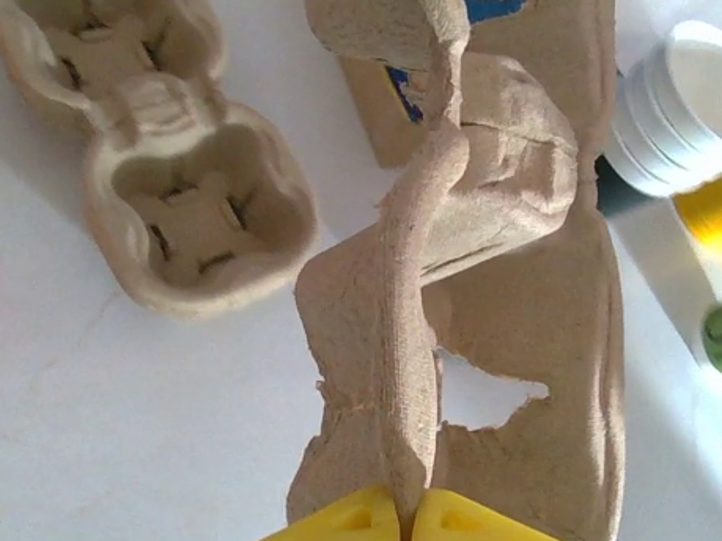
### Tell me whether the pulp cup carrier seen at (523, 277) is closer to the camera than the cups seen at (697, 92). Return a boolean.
true

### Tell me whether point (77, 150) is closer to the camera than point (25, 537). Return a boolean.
false

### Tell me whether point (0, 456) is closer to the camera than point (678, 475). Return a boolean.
true

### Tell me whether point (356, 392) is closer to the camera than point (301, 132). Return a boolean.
true

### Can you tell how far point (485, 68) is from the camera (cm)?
approximately 12.1 centimeters

